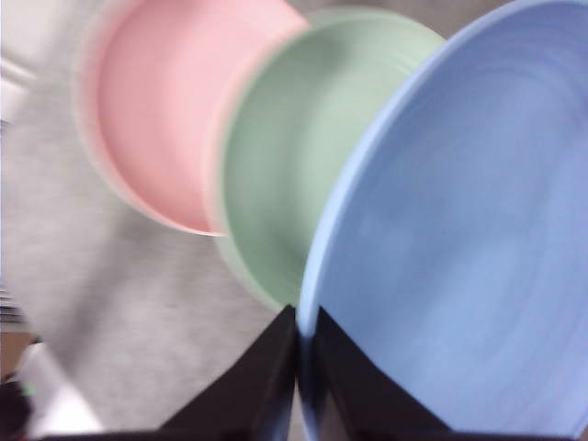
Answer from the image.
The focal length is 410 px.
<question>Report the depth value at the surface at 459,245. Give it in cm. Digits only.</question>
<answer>18.0</answer>
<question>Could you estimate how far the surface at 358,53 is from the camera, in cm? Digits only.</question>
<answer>25.8</answer>
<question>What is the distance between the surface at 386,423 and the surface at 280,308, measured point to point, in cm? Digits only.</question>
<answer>19.6</answer>
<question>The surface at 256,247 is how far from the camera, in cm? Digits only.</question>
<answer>26.1</answer>
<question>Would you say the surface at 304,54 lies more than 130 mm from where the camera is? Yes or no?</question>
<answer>yes</answer>
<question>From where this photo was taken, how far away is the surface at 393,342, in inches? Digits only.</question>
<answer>6.6</answer>
